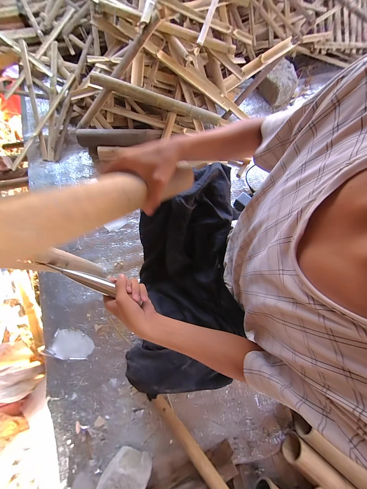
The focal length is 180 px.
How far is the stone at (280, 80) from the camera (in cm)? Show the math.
Opposite edges: (293, 65), (264, 100)
Real span ≈ 22.2 cm
Span in the image = √((293 - 264)² + (100 - 65)²) = 45 px
Depth = focal length · real span / span in the image = 180 · 22.2 / 45 = 88.8 cm
